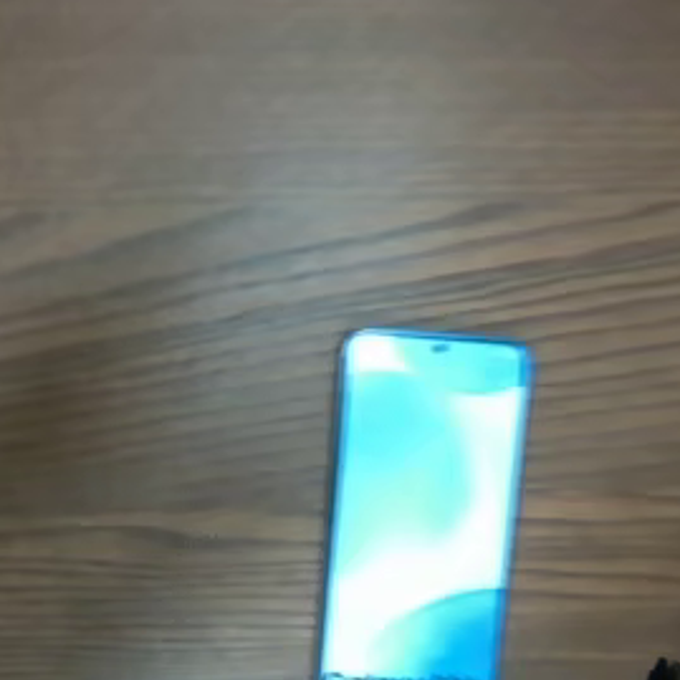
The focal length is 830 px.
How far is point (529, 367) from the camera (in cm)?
33.6
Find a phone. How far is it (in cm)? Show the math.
Position in the image: (431, 385)
Endpoints: (331, 519), (515, 532)
Span in the image = sqrt((515 - 331)**2 + (532 - 519)**2) = 184 px
Physical span ~ 7.6 cm
Distance from the camera = focal length * physical span / span in the image = 830 * 7.6 / 184 = 34.3 cm
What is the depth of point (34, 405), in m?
0.32
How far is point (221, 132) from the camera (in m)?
0.32
